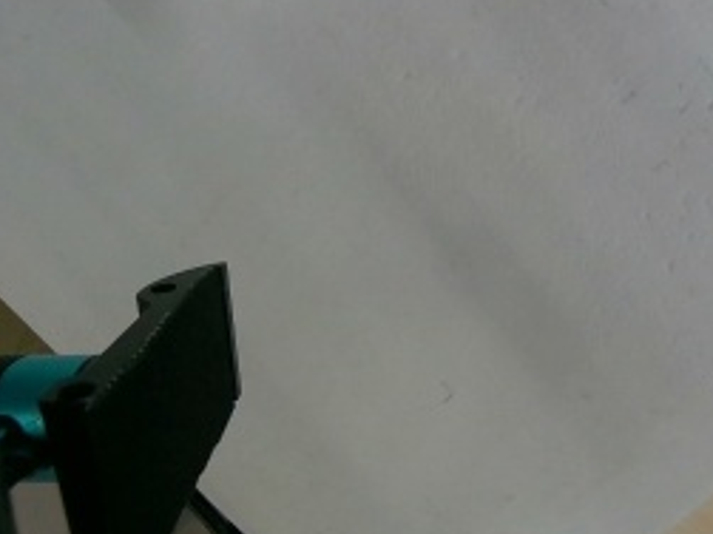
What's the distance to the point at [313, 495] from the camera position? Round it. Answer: Looks like 24 centimeters.
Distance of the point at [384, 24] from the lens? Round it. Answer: Depth: 21 centimeters.
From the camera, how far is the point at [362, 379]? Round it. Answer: Estimated at 24 centimeters.
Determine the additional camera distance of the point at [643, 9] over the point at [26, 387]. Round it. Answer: Close to 13 centimeters.
